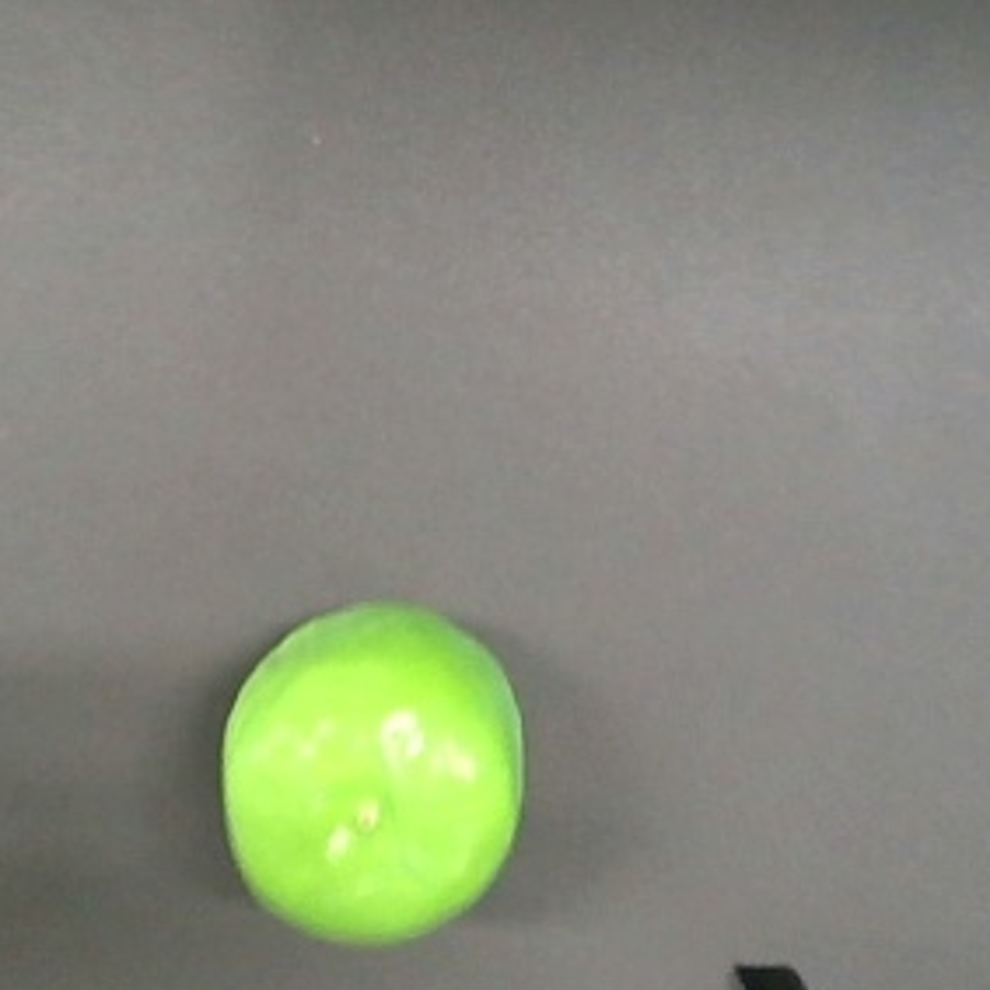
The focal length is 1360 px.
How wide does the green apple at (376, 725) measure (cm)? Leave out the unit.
6.9
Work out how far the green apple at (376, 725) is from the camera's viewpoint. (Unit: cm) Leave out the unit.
30.0
